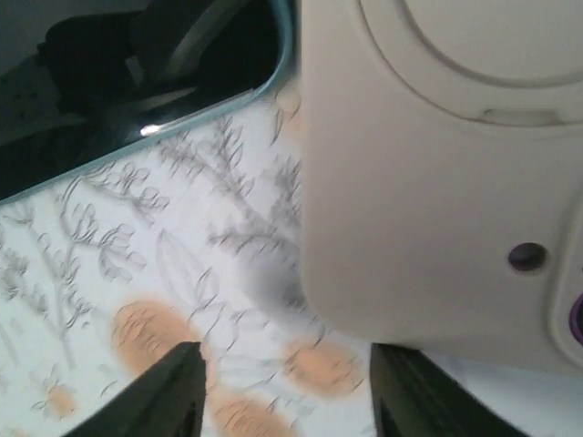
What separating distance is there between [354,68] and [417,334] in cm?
5.6

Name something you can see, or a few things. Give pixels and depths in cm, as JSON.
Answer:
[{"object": "cream phone case", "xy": [445, 182], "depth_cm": 6.8}]

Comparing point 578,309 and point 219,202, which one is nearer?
point 578,309

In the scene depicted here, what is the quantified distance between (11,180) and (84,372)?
3.01 inches

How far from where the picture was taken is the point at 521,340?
7.8 cm

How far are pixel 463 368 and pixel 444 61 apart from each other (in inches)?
2.81

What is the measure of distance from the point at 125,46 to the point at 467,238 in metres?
0.085

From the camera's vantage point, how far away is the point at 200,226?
4.15 inches

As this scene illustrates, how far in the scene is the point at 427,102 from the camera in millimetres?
64

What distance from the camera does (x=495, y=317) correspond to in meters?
0.077

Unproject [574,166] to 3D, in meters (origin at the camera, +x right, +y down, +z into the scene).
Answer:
(0.045, -0.008, 0.063)

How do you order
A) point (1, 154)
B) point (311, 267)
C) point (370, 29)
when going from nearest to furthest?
1. point (370, 29)
2. point (311, 267)
3. point (1, 154)

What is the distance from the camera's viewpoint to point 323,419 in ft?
0.375

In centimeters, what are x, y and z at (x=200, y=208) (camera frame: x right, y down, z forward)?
(-2.4, -0.3, 10.4)

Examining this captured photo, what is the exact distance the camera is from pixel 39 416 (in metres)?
0.169

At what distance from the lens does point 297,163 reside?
91 mm

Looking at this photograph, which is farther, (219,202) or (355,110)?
(219,202)

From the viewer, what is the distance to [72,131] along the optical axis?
101mm
